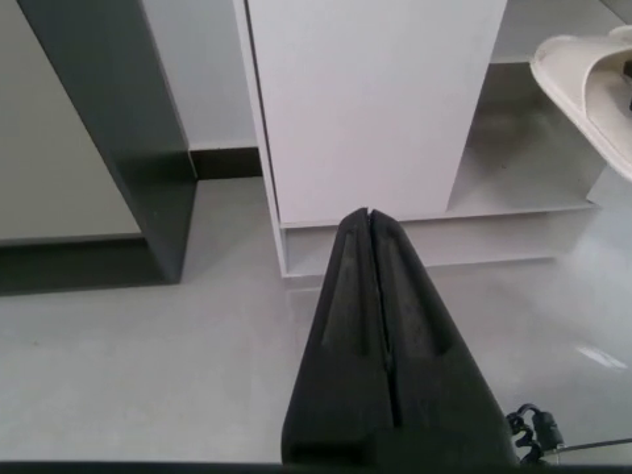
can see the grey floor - Yes.
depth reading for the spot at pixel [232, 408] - 52.0 centimetres.
